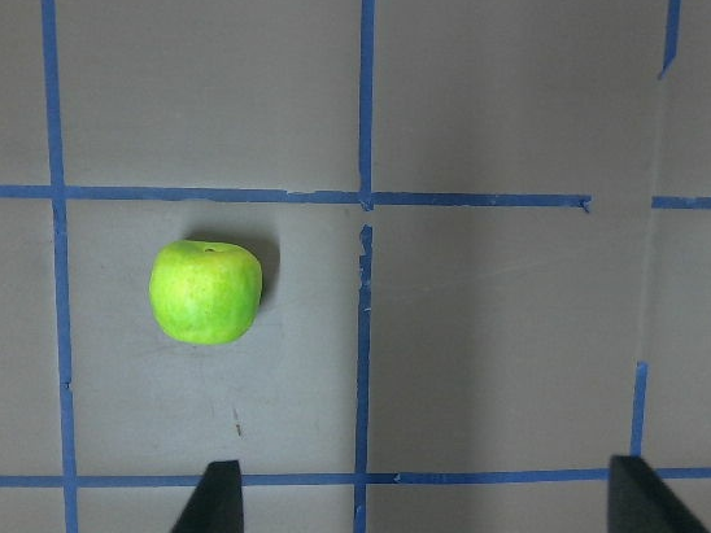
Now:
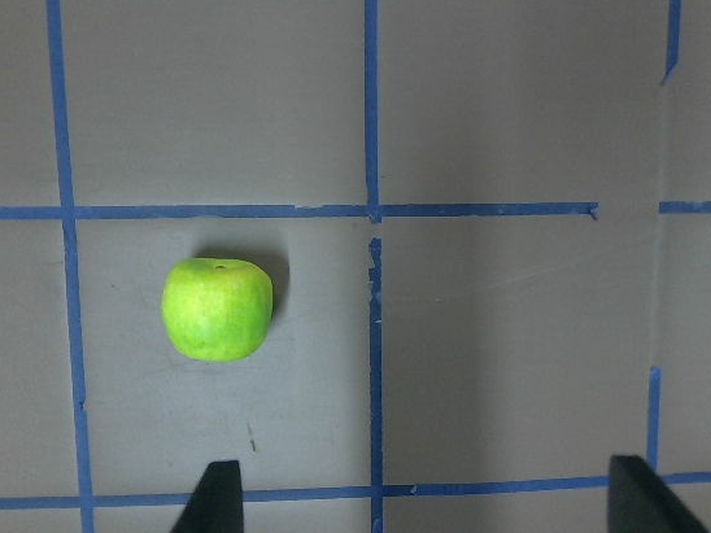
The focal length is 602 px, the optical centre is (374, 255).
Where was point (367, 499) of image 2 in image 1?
[351, 487]
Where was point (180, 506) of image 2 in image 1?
[165, 488]
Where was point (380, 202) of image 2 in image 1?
[373, 190]
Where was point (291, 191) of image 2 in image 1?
[283, 176]
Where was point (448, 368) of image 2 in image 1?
[436, 358]
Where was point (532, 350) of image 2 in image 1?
[520, 342]
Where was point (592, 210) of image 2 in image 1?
[584, 203]
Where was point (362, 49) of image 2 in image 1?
[358, 35]
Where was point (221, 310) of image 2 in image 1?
[209, 293]
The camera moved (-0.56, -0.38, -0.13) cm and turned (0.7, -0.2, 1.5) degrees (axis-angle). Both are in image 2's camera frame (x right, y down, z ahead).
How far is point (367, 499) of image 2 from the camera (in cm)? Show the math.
In image 1: (351, 487)
Lens distortion: small
Corrected for the turn = (351, 487) rotated by (-0.7, 0.2, -1.5) degrees = (359, 496)
Disparity in x = 359 - 367 = -8 px, too small to triangulate
Depth ≈ 51.1 cm
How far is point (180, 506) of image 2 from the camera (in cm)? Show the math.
In image 1: (165, 488)
Lens distortion: small
Corrected for the turn = (165, 488) rotated by (-0.7, 0.2, -1.5) degrees = (173, 502)
Disparity in x = 173 - 180 = -7 px, too small to triangulate
Depth ≈ 50.2 cm
